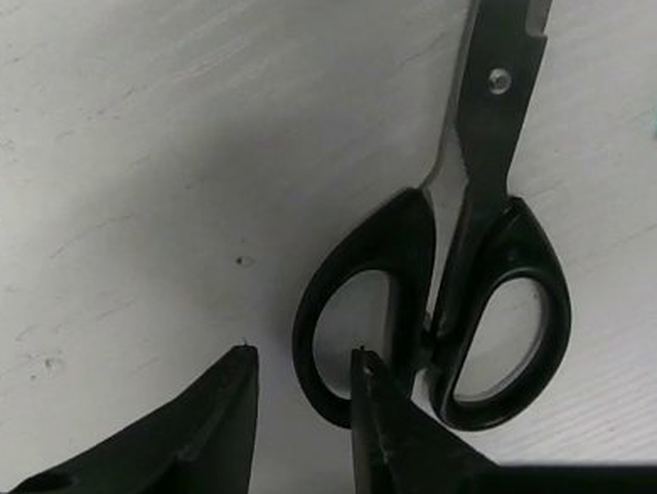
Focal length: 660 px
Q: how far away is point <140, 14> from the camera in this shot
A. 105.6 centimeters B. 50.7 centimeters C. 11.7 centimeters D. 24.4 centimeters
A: C
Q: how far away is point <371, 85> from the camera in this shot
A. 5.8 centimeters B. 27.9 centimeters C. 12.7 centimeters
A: C
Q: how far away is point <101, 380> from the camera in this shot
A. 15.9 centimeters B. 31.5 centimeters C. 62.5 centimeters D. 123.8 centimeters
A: A
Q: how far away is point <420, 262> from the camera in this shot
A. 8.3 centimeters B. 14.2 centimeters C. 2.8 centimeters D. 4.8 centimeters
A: B
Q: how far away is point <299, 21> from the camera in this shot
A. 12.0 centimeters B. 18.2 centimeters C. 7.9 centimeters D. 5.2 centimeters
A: A
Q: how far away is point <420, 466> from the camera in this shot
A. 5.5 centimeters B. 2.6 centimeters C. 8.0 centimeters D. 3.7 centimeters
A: C
